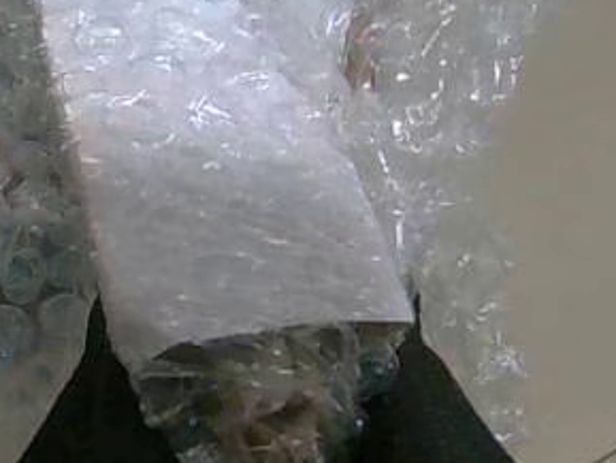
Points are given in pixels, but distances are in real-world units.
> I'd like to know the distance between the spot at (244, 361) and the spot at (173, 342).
0.5cm.
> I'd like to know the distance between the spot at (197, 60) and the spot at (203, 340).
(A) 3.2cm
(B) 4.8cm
(A)
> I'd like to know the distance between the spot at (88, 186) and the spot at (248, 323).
1.9cm.
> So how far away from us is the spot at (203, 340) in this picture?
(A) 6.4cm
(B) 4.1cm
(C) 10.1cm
(A)
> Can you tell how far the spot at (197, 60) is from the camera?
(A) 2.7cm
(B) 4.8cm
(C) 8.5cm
(C)
